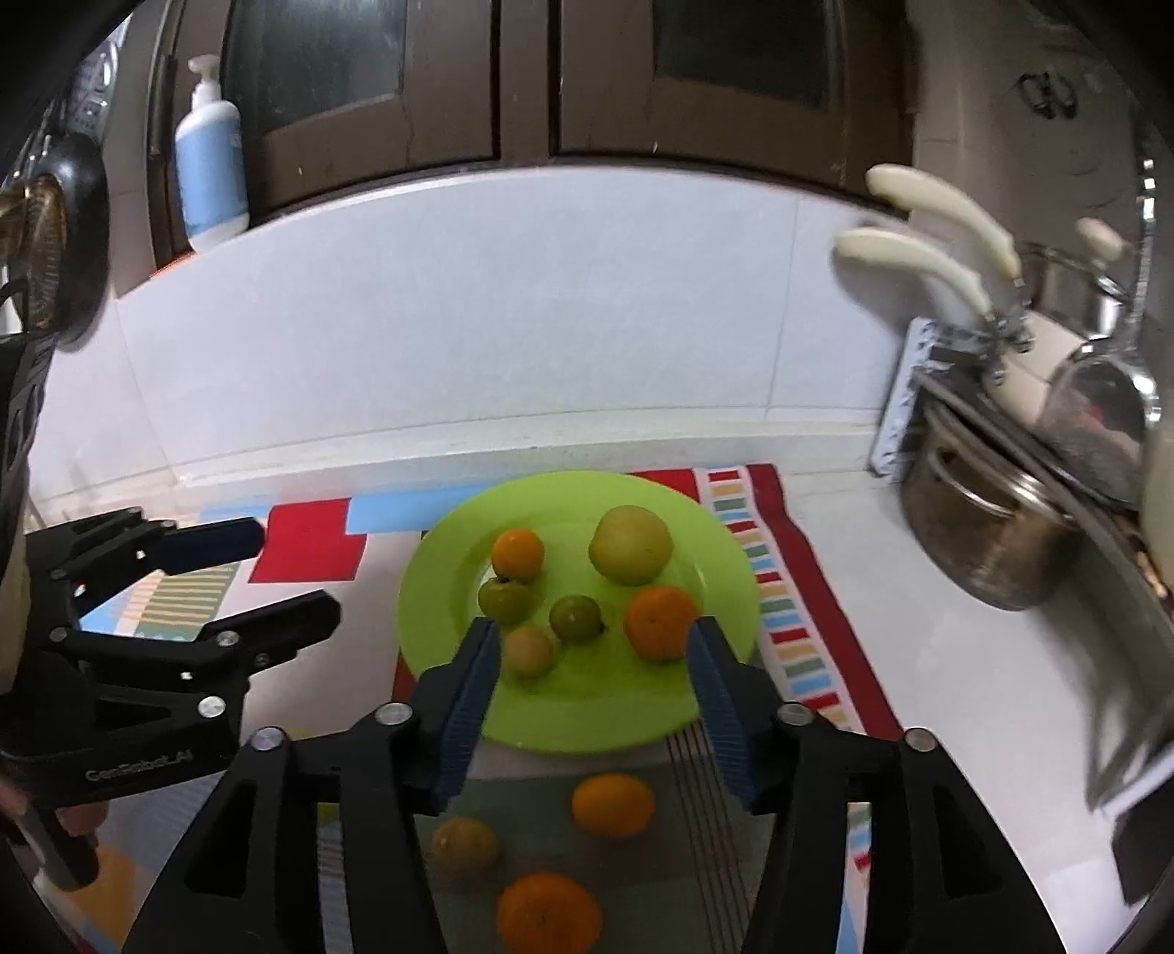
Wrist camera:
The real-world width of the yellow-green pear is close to 1.8in.
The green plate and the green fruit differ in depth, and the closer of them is the green fruit.
